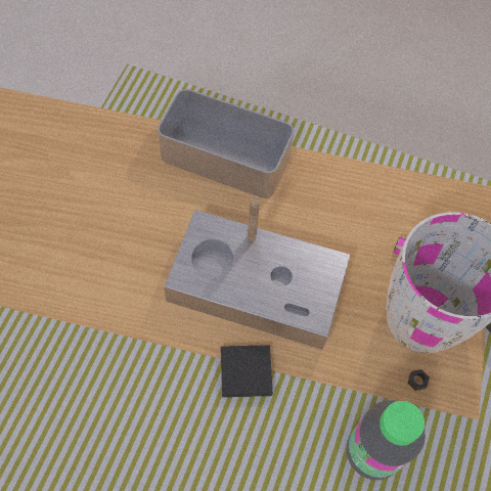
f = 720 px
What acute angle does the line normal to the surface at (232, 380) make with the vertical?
0 deg

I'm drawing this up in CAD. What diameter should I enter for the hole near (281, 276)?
0.020 metres

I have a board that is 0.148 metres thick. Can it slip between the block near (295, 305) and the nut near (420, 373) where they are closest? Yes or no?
No

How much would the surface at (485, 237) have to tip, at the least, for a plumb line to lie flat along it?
1 deg

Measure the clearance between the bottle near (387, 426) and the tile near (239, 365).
0.075 metres

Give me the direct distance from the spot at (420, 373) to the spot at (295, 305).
0.129 metres

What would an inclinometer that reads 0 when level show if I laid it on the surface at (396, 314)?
83 deg

